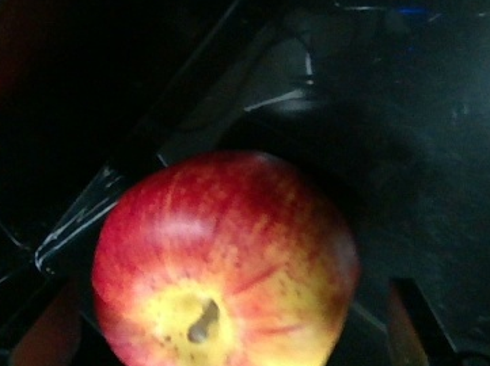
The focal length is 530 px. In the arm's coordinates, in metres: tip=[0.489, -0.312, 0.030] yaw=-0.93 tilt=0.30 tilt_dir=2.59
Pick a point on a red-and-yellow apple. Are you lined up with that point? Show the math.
Red-and-yellow apple: pixel (220, 281)
Spot straight below the gripper: (233, 308)
Error right in the picture ≈ 0.009 m (measured in the arm's xy plane; from this camera angle, the point appears left of the landing spot)
Error up in the picture ≈ 0.029 m
Picture right, in the arm's axes = (cos(yaw), sin(yaw)) = (cos(-0.93), sin(-0.93)) = (0.598, -0.802)
Picture up, in the arm's axes = (-sin(yaw), cos(yaw)) = (0.802, 0.598)
Move = error right · picture right + error up · picture up = 0.009 · (0.598, -0.802) + 0.029 · (0.802, 0.598) = (0.029, 0.010) m
New position = tip + move = (0.489, -0.312) + (0.029, 0.010) = (0.518, -0.302) m
Length of the move = √(0.029² + 0.010²) = 0.031 m
Lined up (within 0.02 m)? 0.031 ≥ 0.02, so no
